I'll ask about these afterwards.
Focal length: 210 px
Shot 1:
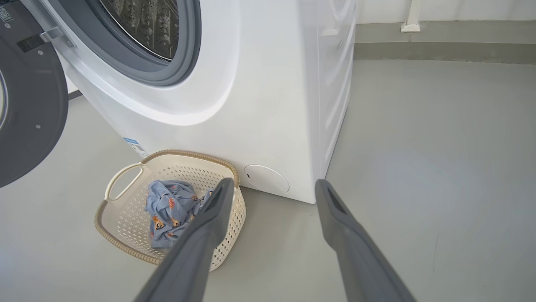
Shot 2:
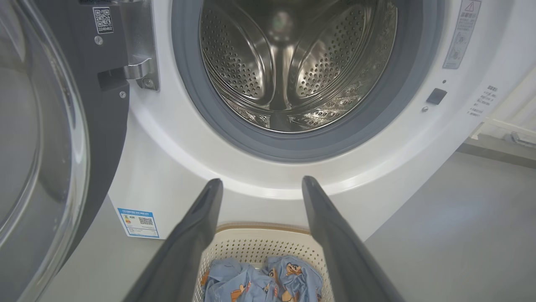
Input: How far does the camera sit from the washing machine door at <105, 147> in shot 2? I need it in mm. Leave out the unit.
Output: 207
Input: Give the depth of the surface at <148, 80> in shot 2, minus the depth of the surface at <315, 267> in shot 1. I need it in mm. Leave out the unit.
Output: -136
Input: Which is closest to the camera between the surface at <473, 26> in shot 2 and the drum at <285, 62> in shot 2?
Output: surface at <473, 26> in shot 2
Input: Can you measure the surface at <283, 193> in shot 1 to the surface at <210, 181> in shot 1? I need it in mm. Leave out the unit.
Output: 189
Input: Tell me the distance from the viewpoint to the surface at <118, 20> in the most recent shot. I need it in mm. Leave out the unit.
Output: 183
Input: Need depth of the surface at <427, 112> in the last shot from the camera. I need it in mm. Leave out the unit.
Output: 324
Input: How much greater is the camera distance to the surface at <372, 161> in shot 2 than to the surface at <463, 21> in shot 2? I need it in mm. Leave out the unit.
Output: 133
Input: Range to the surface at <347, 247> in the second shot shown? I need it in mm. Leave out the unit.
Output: 74
